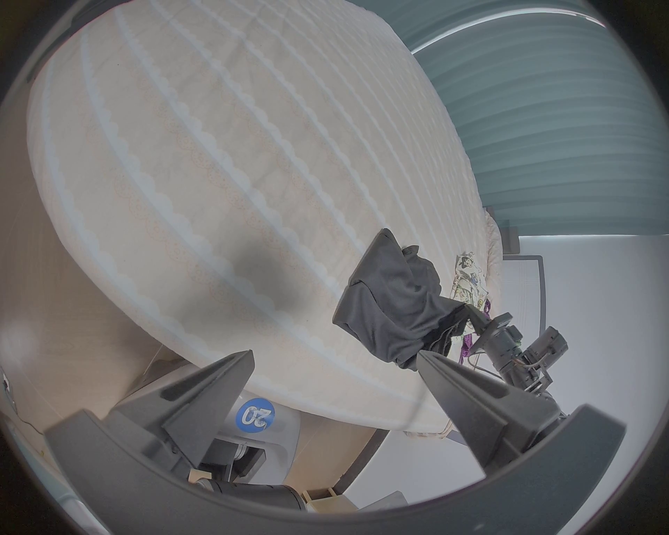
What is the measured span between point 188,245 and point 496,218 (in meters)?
2.177

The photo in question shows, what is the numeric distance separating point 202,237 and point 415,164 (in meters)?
0.477

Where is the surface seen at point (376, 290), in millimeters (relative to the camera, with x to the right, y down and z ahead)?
(63, 33, 264)

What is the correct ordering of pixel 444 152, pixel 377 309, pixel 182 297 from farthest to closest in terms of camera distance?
pixel 444 152, pixel 377 309, pixel 182 297

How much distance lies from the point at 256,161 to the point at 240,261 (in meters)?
0.113

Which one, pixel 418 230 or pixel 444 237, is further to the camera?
pixel 444 237

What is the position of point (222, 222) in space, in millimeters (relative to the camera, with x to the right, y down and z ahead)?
(-109, -44, 158)

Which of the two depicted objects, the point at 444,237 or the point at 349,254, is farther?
the point at 444,237

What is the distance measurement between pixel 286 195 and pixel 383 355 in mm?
294

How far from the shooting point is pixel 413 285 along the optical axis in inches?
12.19

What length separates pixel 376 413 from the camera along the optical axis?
0.316 m

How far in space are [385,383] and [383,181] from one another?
398 mm

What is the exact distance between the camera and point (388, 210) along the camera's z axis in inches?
12.60

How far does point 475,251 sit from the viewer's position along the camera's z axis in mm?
776

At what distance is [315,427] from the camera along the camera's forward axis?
765mm

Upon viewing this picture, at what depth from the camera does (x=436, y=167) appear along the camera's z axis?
49.0 cm

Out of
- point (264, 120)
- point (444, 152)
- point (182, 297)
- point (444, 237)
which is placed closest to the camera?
point (182, 297)

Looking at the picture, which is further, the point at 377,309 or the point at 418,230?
the point at 418,230

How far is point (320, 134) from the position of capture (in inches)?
8.97

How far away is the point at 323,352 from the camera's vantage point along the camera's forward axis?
0.756 ft

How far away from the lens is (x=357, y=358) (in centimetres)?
27.0

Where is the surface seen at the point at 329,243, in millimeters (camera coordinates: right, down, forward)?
(-5, -32, 238)

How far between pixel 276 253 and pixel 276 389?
0.544 feet
